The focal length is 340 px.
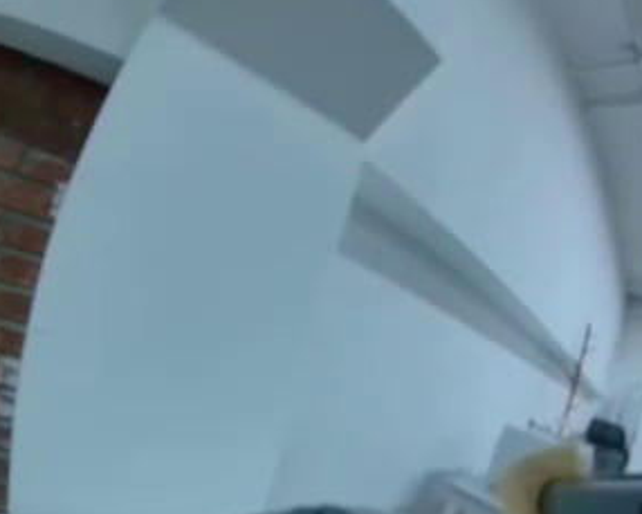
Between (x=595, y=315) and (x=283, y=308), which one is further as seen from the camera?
(x=595, y=315)

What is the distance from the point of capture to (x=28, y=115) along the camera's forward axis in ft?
1.500

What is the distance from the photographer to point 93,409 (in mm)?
350

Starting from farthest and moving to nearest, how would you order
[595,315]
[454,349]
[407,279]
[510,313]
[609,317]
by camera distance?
1. [609,317]
2. [595,315]
3. [510,313]
4. [454,349]
5. [407,279]

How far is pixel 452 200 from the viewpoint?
0.869m

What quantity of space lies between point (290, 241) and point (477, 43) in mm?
990

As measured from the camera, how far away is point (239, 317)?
1.576 feet

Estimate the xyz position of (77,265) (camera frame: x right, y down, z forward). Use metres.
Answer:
(-0.292, -0.002, 0.359)

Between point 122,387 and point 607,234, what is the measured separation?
3430 mm

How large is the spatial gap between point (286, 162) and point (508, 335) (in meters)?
1.438

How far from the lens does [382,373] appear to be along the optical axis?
929 mm

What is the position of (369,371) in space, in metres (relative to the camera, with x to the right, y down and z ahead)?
(0.137, 0.315, 0.897)

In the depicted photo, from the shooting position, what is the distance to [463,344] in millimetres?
1212

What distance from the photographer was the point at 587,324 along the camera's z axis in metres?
2.055

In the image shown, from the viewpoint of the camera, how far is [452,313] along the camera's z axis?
3.797 feet

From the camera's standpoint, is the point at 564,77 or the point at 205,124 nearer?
the point at 205,124

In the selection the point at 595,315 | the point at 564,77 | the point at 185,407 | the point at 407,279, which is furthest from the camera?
the point at 595,315

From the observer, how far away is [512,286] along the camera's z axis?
1.126m

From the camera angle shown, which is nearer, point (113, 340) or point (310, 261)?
point (113, 340)

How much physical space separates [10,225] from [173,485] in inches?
19.45

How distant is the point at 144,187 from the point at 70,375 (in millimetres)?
256

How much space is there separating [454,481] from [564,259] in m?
1.255

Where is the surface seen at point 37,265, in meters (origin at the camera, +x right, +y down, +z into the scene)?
(-0.463, -0.009, 0.463)
